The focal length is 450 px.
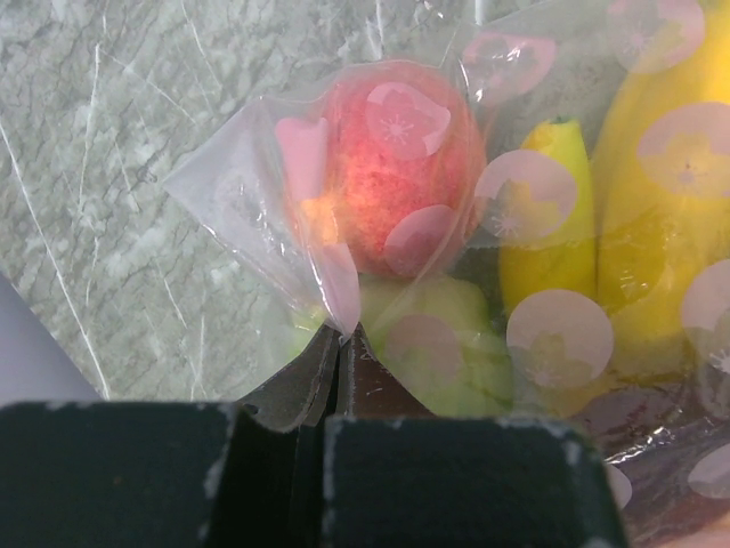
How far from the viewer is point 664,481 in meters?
0.14

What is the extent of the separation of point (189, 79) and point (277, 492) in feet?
0.76

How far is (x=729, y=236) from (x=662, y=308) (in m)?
0.03

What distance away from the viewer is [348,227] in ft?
0.50

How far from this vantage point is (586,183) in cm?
15.9

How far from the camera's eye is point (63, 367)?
0.993ft

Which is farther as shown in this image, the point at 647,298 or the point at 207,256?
the point at 207,256

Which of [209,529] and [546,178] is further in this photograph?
[546,178]

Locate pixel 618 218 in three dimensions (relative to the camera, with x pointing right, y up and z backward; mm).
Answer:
(88, 20, -153)

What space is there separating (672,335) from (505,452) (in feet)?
0.46

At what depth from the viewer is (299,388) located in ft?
0.29

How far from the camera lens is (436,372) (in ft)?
0.52

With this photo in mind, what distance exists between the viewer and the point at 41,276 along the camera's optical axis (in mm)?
285

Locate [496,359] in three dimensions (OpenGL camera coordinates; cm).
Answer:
(4.8, -3.0, -16.2)

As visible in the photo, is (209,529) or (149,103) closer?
(209,529)

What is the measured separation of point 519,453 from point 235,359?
0.25 metres

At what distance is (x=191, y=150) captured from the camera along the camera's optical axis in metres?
0.24

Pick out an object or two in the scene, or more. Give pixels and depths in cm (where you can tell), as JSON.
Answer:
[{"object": "bag", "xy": [258, 170]}, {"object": "pink-red round fruit", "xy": [395, 166], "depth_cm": 15.4}]
